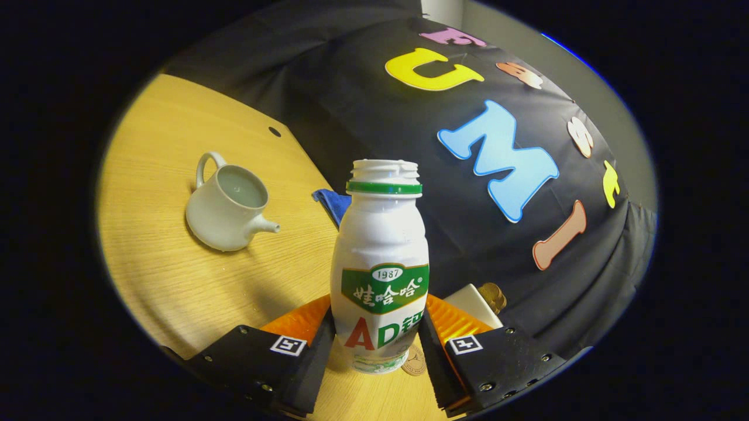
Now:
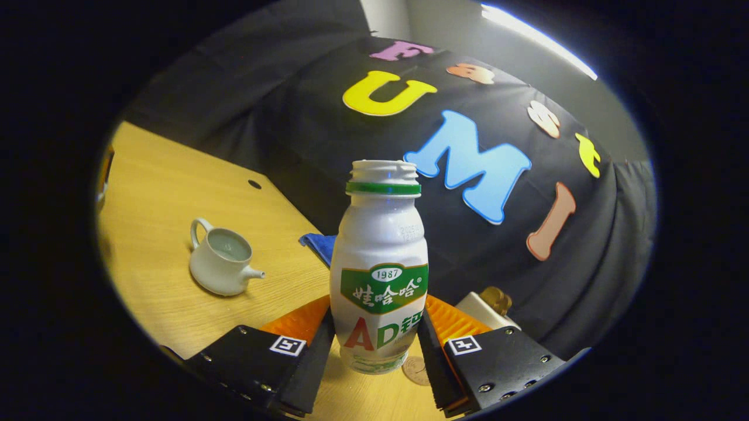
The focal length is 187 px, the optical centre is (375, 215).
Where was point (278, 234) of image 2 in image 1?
[292, 184]
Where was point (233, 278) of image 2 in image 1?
[238, 229]
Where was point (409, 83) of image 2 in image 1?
[457, 66]
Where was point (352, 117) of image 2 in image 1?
[392, 85]
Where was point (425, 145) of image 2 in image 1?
[462, 127]
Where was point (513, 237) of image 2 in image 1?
[524, 239]
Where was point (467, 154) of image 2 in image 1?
[502, 146]
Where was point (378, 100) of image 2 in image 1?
[422, 75]
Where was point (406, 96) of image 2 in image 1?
[452, 77]
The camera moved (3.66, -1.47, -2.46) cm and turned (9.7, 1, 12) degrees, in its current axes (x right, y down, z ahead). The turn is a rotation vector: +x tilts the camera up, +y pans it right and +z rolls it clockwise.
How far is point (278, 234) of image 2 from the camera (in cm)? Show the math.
Match in image 1: (292, 184)
Lens distortion: too large to triangulate
Depth ≈ 38.5 cm
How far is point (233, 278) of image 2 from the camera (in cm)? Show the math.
Match in image 1: (238, 229)
Lens distortion: too large to triangulate
Depth ≈ 13.8 cm
